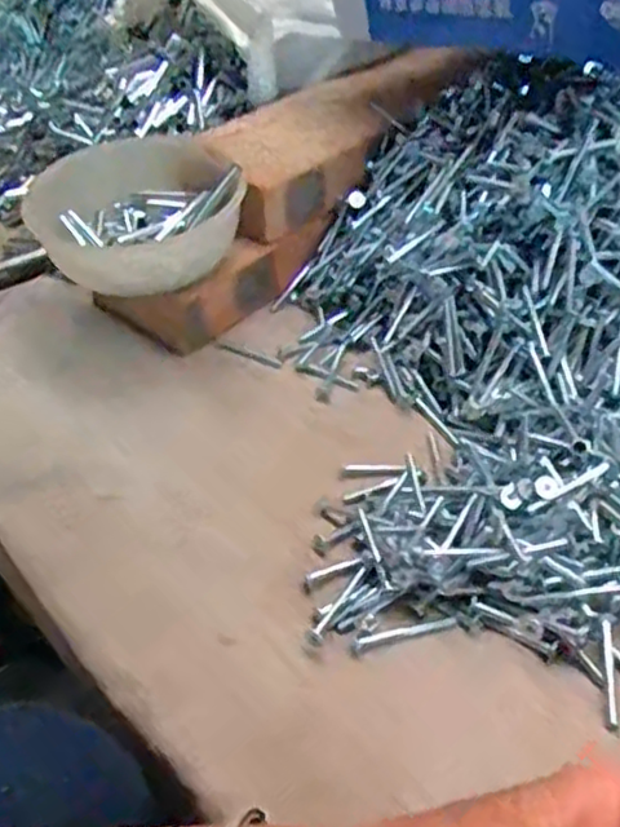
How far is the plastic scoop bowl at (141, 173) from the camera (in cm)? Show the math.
Opposite edges: (21, 216), (240, 216)
Actual size ≈ 16.8 cm
Apparent size = 240 - 21 = 219 px
Focal length ≈ 810 px
Distance from the camera = focal length · actual size / apparent size = 810 · 16.8 / 219 = 62.1 cm
